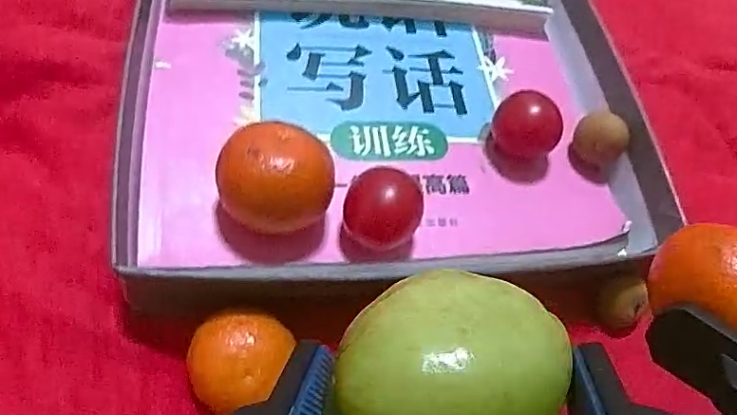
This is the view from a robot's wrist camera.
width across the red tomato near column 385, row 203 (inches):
1
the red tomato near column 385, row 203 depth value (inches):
8
